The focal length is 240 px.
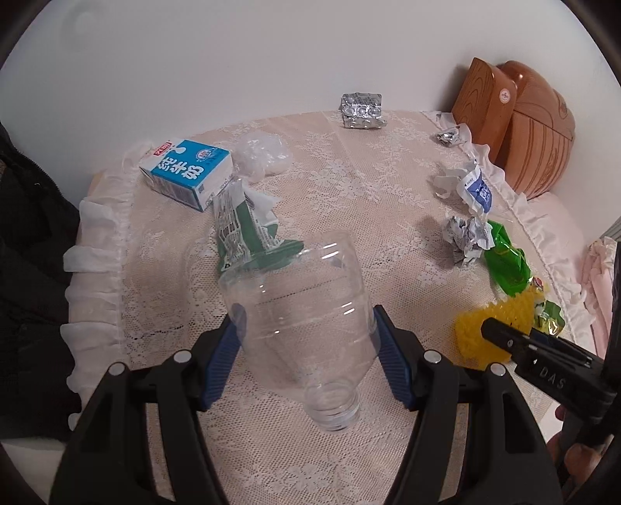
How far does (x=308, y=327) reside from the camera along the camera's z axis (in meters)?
0.102

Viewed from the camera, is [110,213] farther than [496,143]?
No

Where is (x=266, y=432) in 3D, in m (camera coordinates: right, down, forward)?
(-0.031, 0.138, 0.146)

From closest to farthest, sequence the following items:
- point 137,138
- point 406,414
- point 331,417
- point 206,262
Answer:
point 331,417 → point 406,414 → point 206,262 → point 137,138

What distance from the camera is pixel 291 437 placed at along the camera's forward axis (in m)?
0.145

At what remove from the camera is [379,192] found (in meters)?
0.276

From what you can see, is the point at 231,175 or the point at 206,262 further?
the point at 231,175

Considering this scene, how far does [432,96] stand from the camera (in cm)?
38.6

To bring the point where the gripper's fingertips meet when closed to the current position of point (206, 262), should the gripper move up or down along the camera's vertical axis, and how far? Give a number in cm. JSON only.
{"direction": "up", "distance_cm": 2.7}

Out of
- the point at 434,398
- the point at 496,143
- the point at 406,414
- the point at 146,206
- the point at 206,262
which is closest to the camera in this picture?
the point at 434,398

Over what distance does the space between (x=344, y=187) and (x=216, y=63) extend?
0.832 feet

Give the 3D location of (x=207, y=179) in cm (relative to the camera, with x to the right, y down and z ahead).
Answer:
(-10.1, -7.6, 22.3)

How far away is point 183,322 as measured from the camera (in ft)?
0.608

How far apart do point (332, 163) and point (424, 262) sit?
168 mm

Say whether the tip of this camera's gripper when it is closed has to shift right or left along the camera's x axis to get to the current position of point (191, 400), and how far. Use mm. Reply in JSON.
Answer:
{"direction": "left", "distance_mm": 35}

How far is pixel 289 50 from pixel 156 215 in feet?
0.960

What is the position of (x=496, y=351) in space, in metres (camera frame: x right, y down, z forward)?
(0.154, 0.080, 0.136)

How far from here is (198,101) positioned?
27.5 cm

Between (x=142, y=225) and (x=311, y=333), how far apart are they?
24.0 centimetres

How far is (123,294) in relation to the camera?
7.40 inches

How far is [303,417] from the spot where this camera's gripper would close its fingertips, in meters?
0.095

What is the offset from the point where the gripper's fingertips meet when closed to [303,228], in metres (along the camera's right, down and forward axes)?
(-0.002, -0.061, 0.112)

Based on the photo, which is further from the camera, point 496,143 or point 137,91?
point 496,143

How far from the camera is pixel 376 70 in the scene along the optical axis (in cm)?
31.6

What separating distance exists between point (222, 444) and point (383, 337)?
15.6cm

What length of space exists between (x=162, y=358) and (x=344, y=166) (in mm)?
297

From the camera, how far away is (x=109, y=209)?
22.4 centimetres
